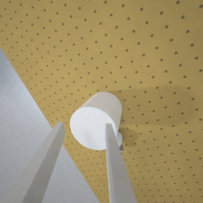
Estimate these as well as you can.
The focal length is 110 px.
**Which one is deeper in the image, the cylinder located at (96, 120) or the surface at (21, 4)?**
surface at (21, 4)

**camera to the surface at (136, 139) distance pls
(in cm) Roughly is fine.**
21

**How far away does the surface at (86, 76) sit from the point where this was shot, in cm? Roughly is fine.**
19

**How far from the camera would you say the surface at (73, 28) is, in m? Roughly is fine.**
0.17

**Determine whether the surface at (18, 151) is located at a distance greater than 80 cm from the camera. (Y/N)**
Y.

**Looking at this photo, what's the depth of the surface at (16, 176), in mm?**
1737

